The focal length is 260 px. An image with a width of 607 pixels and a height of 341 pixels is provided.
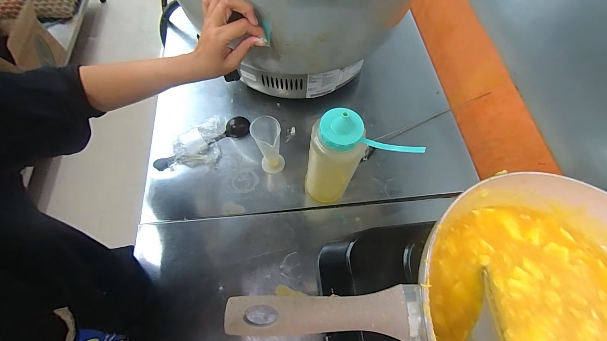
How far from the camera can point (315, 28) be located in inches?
14.60

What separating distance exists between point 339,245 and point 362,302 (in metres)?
0.185

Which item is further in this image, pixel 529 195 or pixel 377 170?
pixel 377 170

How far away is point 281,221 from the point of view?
506mm

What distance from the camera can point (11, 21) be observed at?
5.312 ft

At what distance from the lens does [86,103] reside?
0.374 metres

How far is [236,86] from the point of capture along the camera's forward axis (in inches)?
25.52

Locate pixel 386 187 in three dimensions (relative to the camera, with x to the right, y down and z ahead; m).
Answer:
(0.173, 0.035, 0.547)

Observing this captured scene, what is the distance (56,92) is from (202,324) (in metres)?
0.407

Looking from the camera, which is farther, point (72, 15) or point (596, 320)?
point (72, 15)

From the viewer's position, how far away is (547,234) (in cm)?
33.9

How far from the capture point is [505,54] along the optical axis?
63.4 cm

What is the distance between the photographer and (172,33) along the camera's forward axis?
75.9 cm

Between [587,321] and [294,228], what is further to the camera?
[294,228]

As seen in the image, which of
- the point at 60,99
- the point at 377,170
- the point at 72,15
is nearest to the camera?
the point at 60,99

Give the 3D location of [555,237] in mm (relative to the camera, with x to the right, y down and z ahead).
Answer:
(325, 87, 337)

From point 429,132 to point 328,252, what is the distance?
0.377 meters

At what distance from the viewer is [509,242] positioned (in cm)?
33.4

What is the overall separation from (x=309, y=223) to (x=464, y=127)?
62.0 centimetres

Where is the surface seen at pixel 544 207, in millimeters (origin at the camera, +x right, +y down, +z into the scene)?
(321, 49, 348)

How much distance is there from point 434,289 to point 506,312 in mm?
82

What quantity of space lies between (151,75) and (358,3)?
1.030 ft

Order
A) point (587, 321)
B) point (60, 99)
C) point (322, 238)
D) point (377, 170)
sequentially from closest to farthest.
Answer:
point (587, 321) → point (60, 99) → point (322, 238) → point (377, 170)
